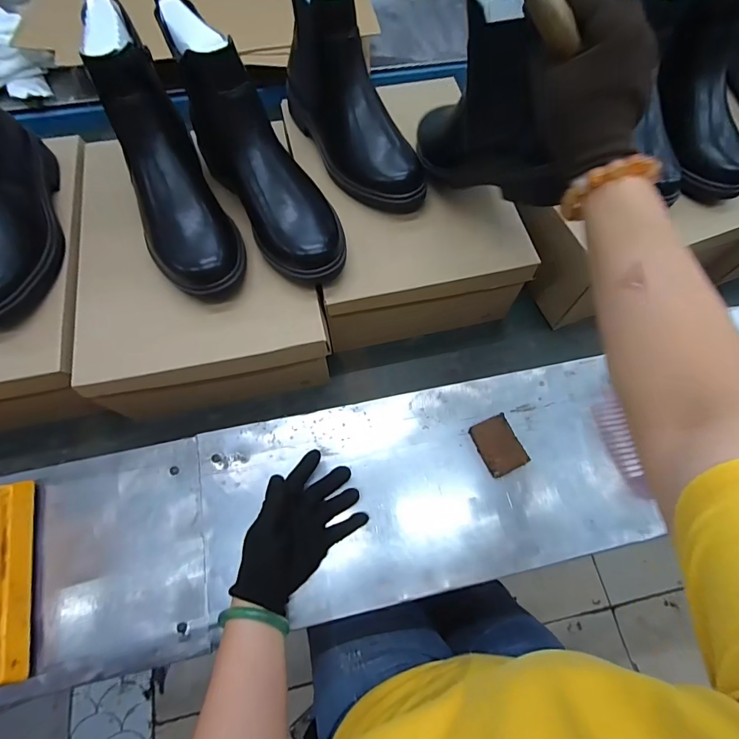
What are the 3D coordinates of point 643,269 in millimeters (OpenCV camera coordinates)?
(181, -66, 267)

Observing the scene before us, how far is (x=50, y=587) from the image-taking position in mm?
457

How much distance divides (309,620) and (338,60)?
0.595 meters

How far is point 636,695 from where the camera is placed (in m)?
0.189

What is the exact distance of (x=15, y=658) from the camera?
0.404m

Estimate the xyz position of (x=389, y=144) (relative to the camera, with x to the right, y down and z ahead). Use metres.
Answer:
(0.024, -0.256, 0.475)

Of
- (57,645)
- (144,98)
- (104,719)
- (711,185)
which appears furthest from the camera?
(104,719)

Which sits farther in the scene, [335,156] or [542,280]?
[542,280]

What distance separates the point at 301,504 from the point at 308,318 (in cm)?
20.0

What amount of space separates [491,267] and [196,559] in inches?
18.55

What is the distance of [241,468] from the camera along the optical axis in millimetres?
496

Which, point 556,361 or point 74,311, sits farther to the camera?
point 556,361

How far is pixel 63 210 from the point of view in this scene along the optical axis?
1.640 feet

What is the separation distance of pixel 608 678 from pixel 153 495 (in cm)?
46.5

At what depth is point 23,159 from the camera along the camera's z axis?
47.3 centimetres

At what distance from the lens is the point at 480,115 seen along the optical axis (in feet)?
1.294

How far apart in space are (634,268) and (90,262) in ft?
1.755

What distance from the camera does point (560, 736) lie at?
0.198 metres

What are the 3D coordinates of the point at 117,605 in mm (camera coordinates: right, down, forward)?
(-264, 249, 442)

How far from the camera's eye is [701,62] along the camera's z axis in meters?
0.463

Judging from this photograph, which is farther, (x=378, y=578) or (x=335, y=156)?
(x=335, y=156)

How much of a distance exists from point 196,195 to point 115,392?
22.5 cm

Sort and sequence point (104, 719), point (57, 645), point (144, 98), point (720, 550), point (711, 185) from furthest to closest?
point (104, 719)
point (711, 185)
point (57, 645)
point (144, 98)
point (720, 550)
